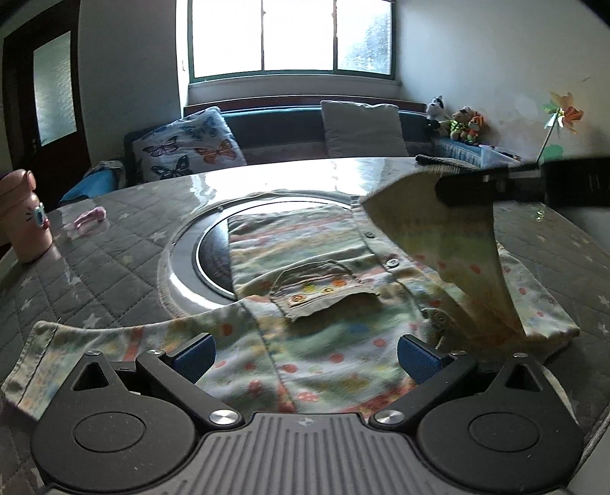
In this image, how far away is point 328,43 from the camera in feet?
7.007

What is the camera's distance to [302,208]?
0.409 m

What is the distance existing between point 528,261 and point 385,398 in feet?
0.949

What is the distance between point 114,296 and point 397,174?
1.793 ft

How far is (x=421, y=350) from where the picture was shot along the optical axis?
0.357ft

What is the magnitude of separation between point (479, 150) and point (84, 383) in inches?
81.23

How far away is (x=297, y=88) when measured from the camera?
2.220 metres

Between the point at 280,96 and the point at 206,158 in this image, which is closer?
the point at 206,158

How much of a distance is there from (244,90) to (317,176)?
2181 millimetres

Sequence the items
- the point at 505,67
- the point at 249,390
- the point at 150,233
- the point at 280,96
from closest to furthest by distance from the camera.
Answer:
1. the point at 249,390
2. the point at 150,233
3. the point at 505,67
4. the point at 280,96

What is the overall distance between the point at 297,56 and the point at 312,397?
290.9 centimetres

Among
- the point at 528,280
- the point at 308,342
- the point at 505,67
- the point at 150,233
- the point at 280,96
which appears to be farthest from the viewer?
the point at 280,96

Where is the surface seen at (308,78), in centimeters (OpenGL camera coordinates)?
(0.6, 174.7, -219.8)

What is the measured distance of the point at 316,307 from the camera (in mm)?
219

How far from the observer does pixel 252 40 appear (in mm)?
1970

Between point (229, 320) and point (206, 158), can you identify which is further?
point (206, 158)

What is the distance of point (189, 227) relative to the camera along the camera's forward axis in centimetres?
36.8

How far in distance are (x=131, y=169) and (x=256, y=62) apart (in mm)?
1604

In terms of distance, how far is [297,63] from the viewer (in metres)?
2.200

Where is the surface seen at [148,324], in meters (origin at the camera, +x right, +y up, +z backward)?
(-0.131, -0.047, -0.205)

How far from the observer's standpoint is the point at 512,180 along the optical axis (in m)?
0.076

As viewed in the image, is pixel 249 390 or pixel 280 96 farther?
pixel 280 96

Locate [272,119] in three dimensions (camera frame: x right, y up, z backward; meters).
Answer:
(-0.230, 0.978, -1.684)
